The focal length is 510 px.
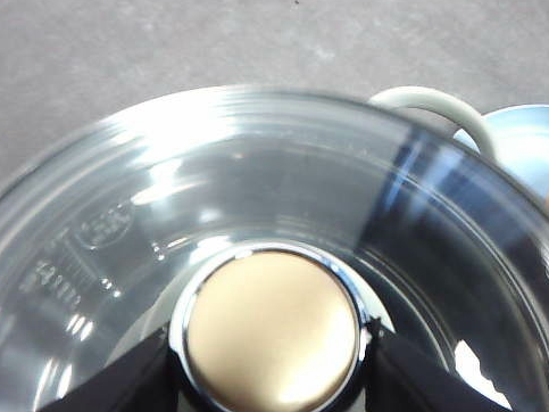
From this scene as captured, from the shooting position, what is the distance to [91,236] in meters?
0.214

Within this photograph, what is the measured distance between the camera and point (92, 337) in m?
0.219

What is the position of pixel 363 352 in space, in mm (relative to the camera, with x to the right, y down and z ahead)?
(19, 31, 107)

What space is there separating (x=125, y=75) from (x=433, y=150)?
273 millimetres

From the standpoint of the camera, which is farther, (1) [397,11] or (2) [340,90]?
(1) [397,11]

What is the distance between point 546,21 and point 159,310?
1.478 ft

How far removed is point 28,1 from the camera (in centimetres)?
44.1

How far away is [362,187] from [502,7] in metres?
0.323

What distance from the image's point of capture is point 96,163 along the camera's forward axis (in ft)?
0.695

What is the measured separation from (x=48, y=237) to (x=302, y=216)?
0.351 feet

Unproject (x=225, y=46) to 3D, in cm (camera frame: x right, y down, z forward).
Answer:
(-4.0, -12.9, 42.4)

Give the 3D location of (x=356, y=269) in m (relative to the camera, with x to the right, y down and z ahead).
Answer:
(0.036, 0.028, 0.228)

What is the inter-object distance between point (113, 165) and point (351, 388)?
0.486 feet

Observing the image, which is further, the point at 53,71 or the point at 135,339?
the point at 53,71

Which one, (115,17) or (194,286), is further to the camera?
(115,17)

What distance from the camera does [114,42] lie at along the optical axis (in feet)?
1.382

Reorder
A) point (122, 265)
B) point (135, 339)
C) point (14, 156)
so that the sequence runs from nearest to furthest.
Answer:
point (135, 339), point (122, 265), point (14, 156)

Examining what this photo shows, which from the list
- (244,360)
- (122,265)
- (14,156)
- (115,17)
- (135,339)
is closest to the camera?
(244,360)

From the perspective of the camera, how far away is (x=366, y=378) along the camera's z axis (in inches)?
4.31

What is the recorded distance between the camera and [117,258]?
0.222 m

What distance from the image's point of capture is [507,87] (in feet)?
1.356

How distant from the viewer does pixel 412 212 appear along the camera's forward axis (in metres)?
0.219

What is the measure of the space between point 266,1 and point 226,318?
15.58 inches
